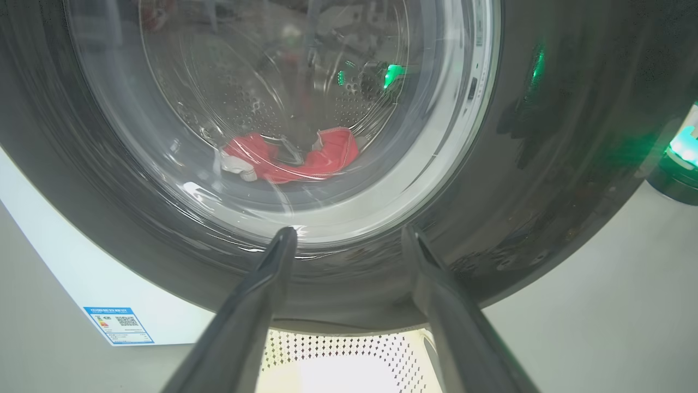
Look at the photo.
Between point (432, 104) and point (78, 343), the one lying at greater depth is point (78, 343).
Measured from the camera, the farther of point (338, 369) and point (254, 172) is point (338, 369).
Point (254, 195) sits 32.3 centimeters from the camera.
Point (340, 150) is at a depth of 34.5 centimeters.
